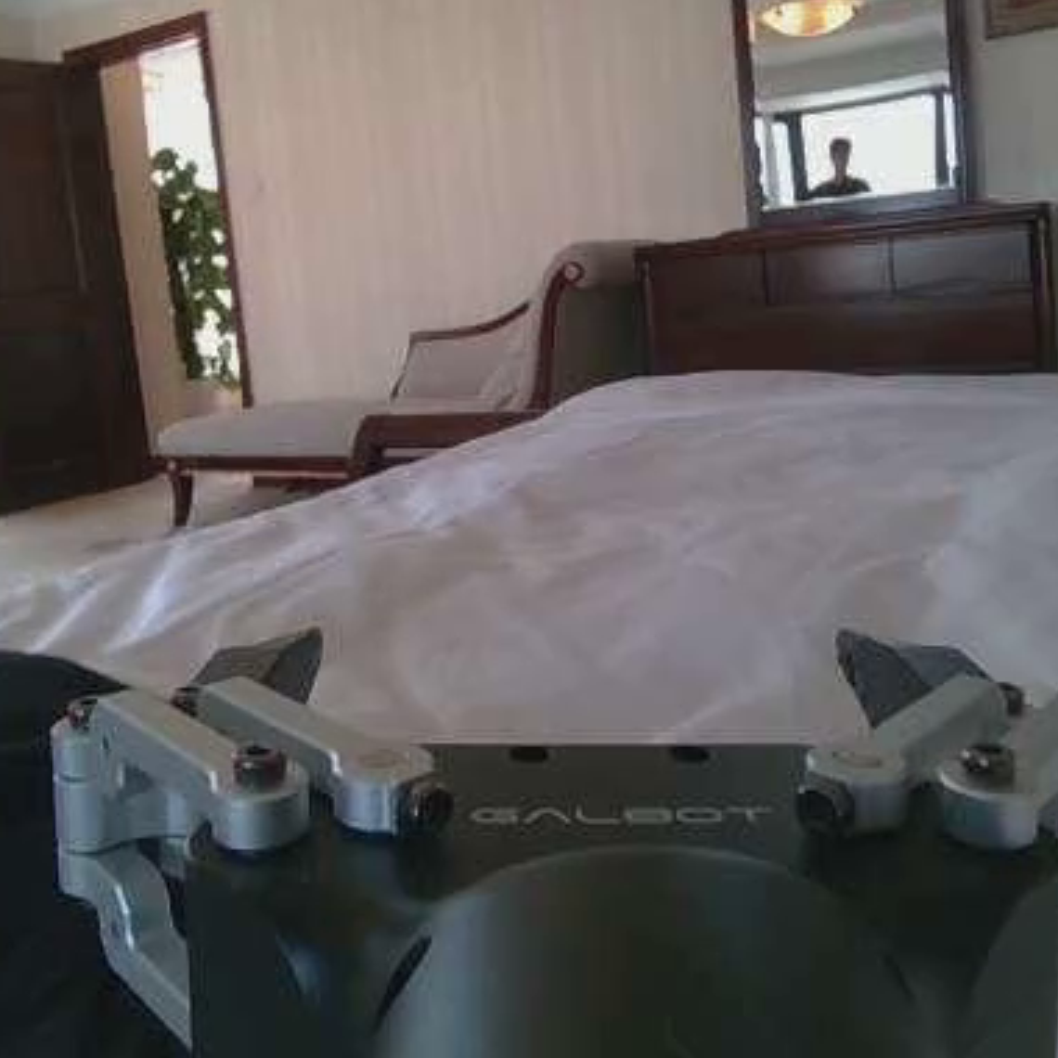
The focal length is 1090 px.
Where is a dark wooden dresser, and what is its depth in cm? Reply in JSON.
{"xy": [922, 293], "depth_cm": 292.9}
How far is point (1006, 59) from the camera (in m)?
3.18
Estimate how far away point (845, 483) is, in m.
0.87
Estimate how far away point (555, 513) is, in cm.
86.9
